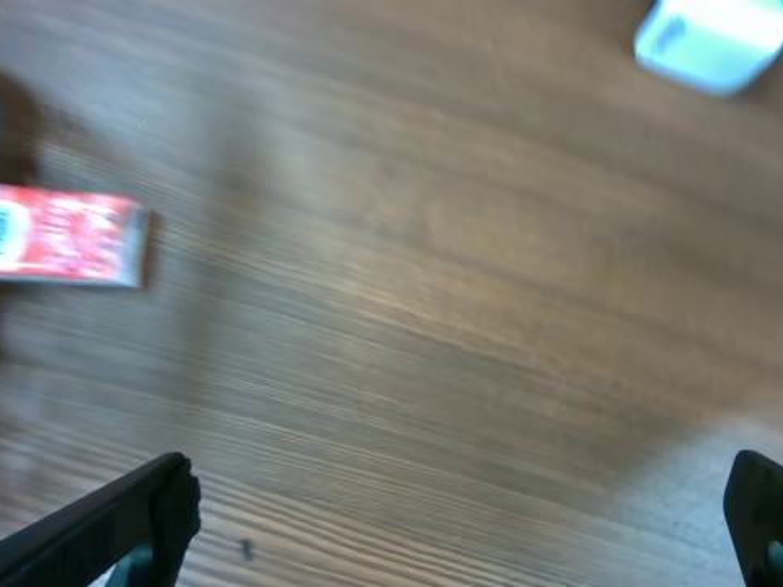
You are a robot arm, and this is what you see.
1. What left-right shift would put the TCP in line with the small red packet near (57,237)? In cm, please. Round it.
22 cm to the left
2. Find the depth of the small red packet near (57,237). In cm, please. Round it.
about 29 cm
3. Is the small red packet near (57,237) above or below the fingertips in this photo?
above
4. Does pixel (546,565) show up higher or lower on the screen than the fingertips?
lower
